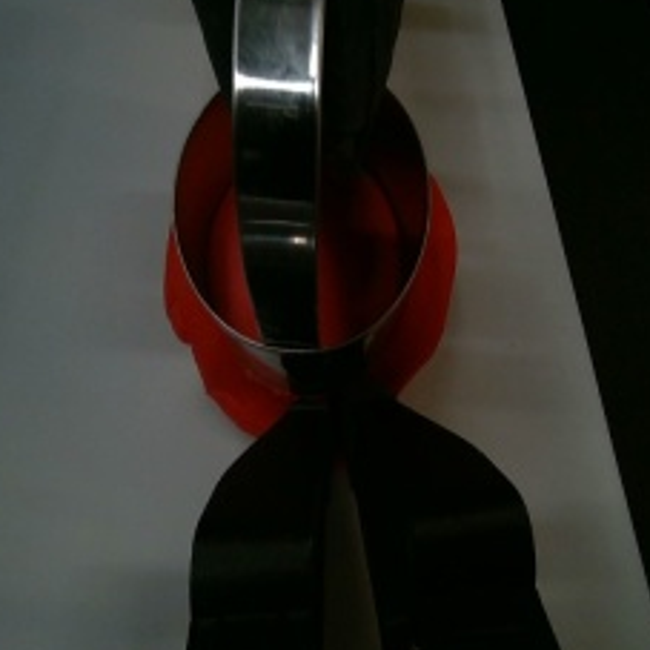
Query: Is the distance from the camera to the surface at (562, 264) smaller than the distance from the camera to the surface at (542, 508)? Write 1 for yes and 0 for no.
Result: 0
Query: Which one is deeper in the image, the surface at (164, 554) or the surface at (585, 448)? Reply in plain English.
Result: Of the surface at (585, 448) and the surface at (164, 554), the more distant from the viewpoint is the surface at (585, 448).
Query: Quick sanity check: the surface at (539, 253) more than 0.4 meters out from the camera? Write 1 for yes and 0 for no.
Result: 0
Query: Which object, the surface at (614, 336) or the surface at (296, 127), has more distance to the camera? Reply in plain English.
Result: In this photo, of the surface at (614, 336) and the surface at (296, 127), the more distant one is the surface at (614, 336).
Query: Measure how far the surface at (562, 264) and the surface at (296, 127) are from each other. Give it in meters. Reply in plain English.
Result: The distance from the surface at (562, 264) to the surface at (296, 127) is 0.147 meters.
